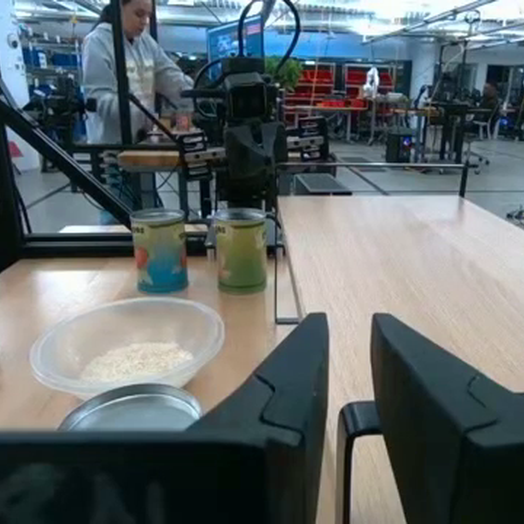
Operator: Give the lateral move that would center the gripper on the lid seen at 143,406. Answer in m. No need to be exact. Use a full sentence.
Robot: Seen from the wrist camera, the lid seen at 143,406 is offset from the fingertips by 0.10 metres to the left.
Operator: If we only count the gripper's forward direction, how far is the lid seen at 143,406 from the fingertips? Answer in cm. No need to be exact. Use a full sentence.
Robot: Ignoring sideways offset, the lid seen at 143,406 is ahead of the fingertips along the gripper's pointing direction by 10 centimetres.
